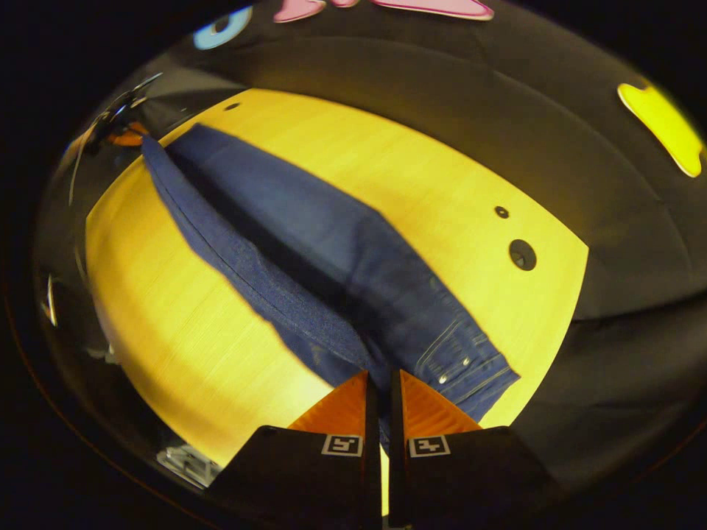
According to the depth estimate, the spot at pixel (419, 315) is 243 mm from the camera.
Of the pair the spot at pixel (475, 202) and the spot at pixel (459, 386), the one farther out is the spot at pixel (475, 202).
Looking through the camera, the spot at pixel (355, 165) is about 329 mm away.
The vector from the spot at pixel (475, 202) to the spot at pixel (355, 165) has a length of 189 mm.
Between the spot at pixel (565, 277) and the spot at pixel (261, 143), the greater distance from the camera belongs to the spot at pixel (261, 143).
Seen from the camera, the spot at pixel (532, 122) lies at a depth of 188 mm.
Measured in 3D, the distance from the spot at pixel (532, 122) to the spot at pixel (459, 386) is 390 mm.
